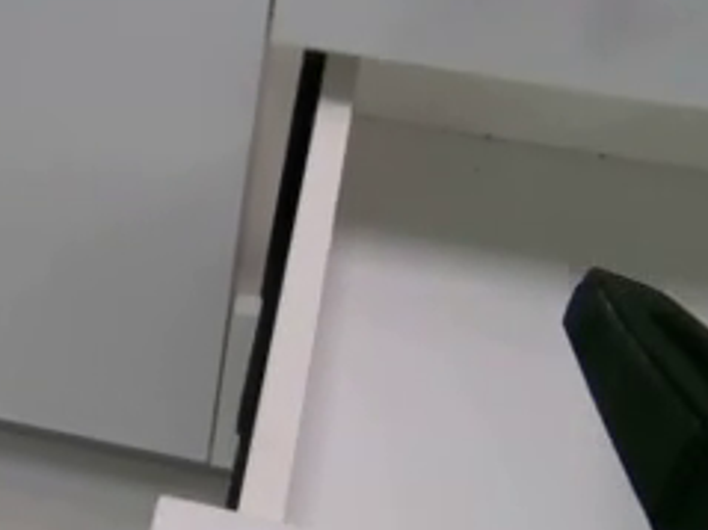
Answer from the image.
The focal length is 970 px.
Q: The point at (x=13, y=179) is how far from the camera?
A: 0.592 m
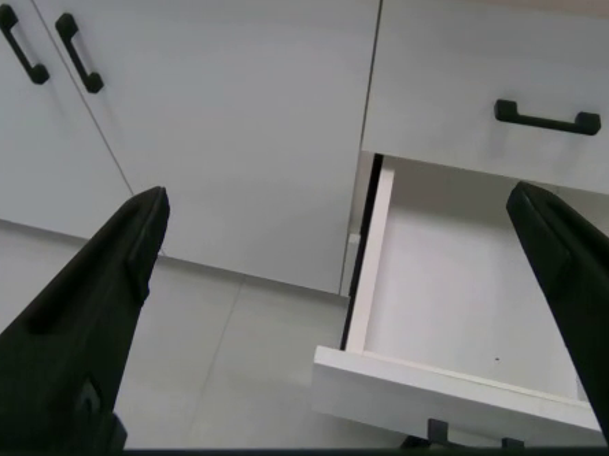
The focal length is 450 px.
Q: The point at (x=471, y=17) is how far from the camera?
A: 0.412 m
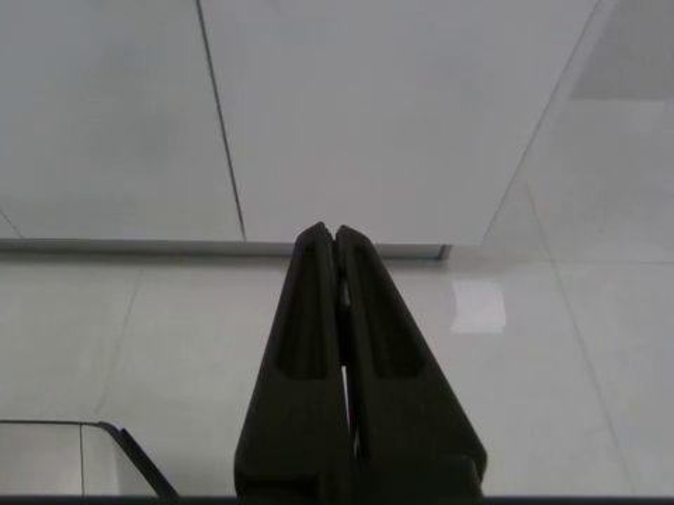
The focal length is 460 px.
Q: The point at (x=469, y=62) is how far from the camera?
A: 0.521 m
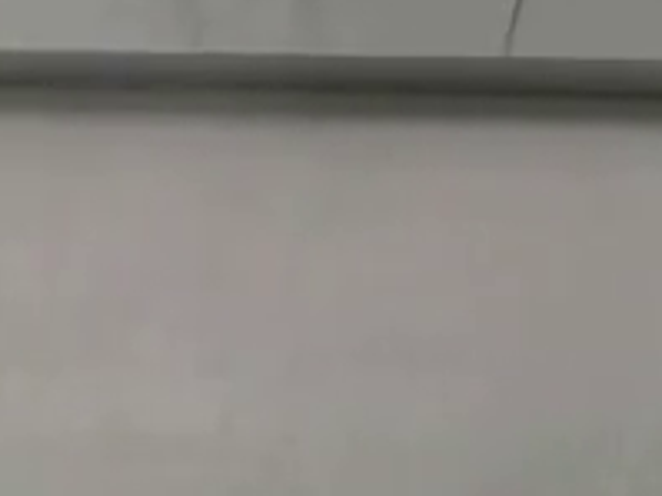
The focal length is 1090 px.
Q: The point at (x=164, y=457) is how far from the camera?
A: 0.722 m
